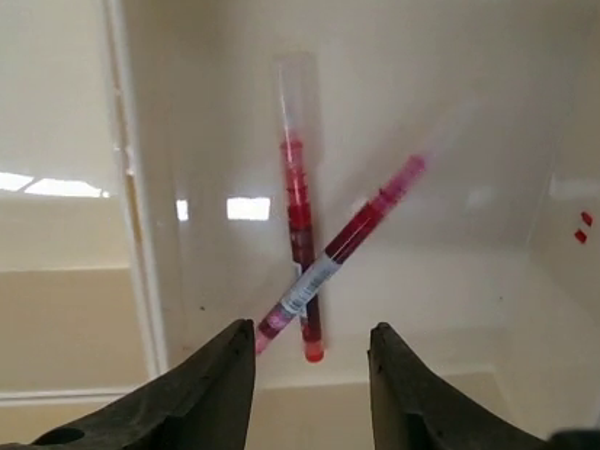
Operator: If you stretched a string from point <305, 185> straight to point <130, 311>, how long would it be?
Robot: I'd say 8.4 cm.
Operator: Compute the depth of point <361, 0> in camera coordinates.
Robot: Point <361, 0> sits about 19.8 cm away.
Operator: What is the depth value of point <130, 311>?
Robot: 22.0 cm from the camera.
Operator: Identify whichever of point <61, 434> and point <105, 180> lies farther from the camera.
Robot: Point <105, 180>, I'd say.
